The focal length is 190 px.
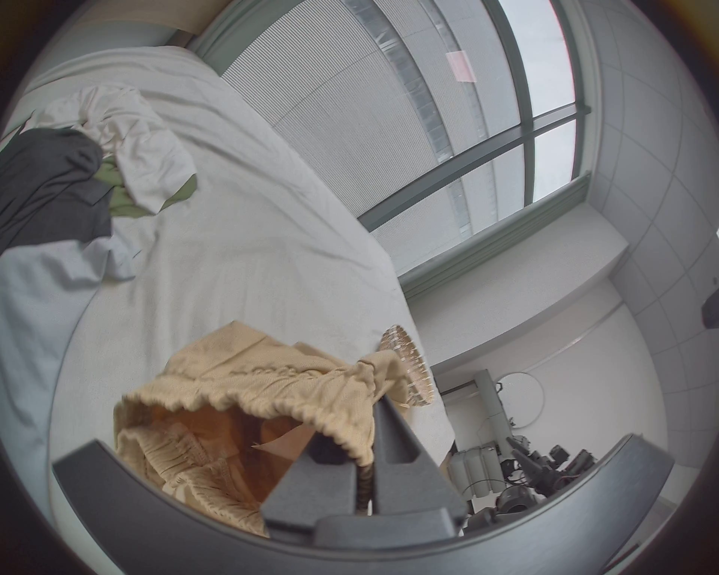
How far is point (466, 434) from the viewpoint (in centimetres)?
182.7

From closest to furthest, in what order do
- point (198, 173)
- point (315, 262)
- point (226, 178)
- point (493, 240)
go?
1. point (198, 173)
2. point (226, 178)
3. point (315, 262)
4. point (493, 240)

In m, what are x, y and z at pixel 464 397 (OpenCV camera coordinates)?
(1.309, 1.369, 2.021)

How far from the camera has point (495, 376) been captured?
1.950m

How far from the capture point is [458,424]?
1.944 meters

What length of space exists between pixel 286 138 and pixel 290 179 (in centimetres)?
56.6

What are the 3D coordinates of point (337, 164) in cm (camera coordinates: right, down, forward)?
(-13.5, -78.8, 111.6)

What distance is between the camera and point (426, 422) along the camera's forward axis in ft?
2.062

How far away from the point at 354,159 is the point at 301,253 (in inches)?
38.49

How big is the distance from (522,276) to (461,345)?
95.2 centimetres

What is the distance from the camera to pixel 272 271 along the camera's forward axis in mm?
361

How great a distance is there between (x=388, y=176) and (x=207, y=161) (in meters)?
1.209

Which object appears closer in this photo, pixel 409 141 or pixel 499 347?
pixel 409 141

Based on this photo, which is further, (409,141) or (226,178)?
(409,141)

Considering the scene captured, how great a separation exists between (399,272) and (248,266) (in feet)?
5.732

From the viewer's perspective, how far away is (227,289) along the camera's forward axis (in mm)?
257

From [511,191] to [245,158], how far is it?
2.036 meters

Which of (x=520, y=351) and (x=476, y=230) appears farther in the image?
(x=520, y=351)

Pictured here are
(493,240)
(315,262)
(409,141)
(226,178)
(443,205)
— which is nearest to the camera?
(226,178)

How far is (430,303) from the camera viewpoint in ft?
6.761

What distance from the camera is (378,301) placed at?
0.823 meters

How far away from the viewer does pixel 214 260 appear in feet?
0.837

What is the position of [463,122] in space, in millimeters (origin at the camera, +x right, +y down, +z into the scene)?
(720, -1132, 981)
